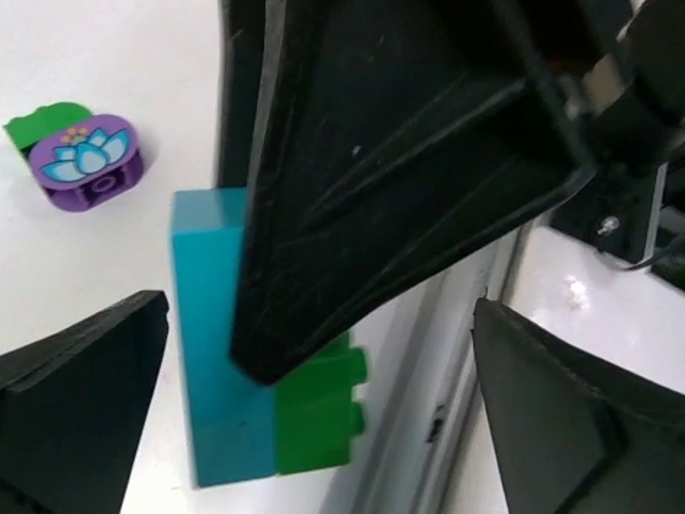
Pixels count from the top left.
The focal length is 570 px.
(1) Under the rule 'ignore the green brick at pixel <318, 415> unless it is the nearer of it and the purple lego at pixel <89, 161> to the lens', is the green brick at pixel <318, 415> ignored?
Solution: No.
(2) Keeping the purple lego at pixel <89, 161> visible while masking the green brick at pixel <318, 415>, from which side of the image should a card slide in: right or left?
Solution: Right.
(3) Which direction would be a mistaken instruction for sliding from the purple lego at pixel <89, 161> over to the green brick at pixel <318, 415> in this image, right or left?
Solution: Left.
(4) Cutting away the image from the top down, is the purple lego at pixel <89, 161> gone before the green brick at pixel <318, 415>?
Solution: Yes.
